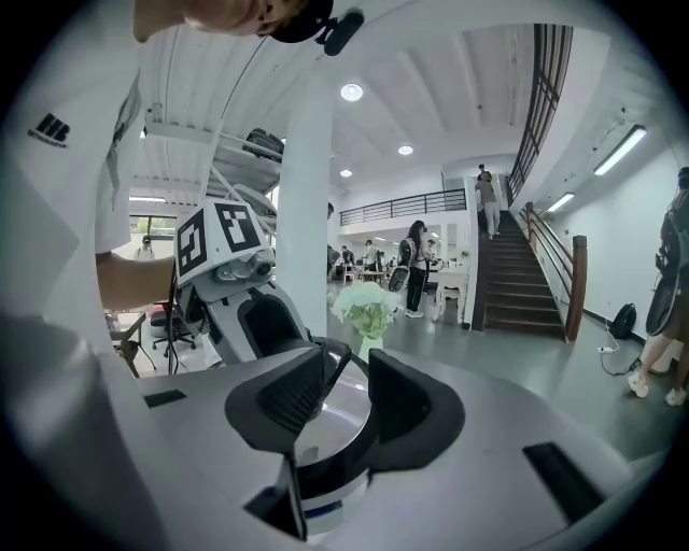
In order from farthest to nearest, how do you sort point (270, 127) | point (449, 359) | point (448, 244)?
point (448, 244)
point (270, 127)
point (449, 359)

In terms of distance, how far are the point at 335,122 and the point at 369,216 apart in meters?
4.039

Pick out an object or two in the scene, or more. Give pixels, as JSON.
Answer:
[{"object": "black handle bar", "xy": [336, 359]}]

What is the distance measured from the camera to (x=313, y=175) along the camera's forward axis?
93.6cm

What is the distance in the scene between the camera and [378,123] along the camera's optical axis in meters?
4.530

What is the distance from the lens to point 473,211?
180.3 cm

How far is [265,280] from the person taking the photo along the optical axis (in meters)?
0.188

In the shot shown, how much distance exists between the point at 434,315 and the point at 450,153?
6.406 meters

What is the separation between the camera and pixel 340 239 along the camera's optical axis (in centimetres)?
761.7

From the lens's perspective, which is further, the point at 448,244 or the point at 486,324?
the point at 448,244

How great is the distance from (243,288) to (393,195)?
7.568 m

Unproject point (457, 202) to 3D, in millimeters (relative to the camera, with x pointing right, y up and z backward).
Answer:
(4162, 2492, -5196)

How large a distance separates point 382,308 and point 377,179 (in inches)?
314.51

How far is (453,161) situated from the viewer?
17.072ft

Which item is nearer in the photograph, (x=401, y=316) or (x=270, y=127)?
(x=270, y=127)

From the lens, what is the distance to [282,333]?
0.614ft

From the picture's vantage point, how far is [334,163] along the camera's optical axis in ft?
21.873

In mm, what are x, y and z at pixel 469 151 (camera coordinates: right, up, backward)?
(4631, 4423, -4413)
